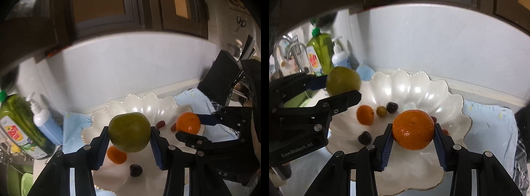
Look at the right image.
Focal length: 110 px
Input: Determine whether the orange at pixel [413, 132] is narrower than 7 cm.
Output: yes
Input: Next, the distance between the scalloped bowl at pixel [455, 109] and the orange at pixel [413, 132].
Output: It comes to 14.8 cm.
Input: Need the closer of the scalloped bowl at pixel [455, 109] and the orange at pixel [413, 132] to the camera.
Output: Should be the orange.
